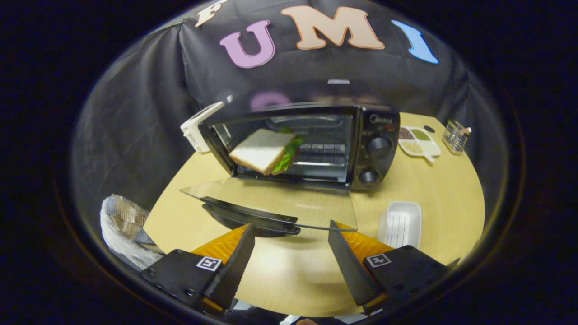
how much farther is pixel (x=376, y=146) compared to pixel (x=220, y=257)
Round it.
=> ~0.10 m
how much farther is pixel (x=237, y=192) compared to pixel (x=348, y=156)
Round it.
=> ~0.13 m
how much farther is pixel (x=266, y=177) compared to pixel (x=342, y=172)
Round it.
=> ~0.05 m
